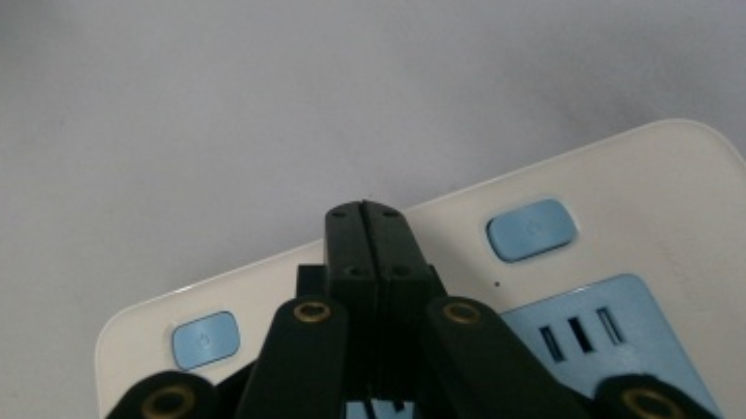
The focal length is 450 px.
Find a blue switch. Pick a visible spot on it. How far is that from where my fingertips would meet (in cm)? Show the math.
Where the fingertips would meet: pixel (349, 231), depth ≈ 11.2 cm
Blue switch: pixel (206, 337), depth ≈ 11.5 cm
Ahead = object depth - fingertip depth = 11.5 - 11.2 = 0.3 cm
Right of the fingertips ≈ -3.6 cm
Down from the fingertips ≈ 2.7 cm
Distance = sqrt(ahead^2 + right^2 + down^2) = sqrt(0.3^2 + (-3.6)^2 + 2.7^2) = 4.5 cm
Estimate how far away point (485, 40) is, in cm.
15.6
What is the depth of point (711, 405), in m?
0.087
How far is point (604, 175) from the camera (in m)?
0.106
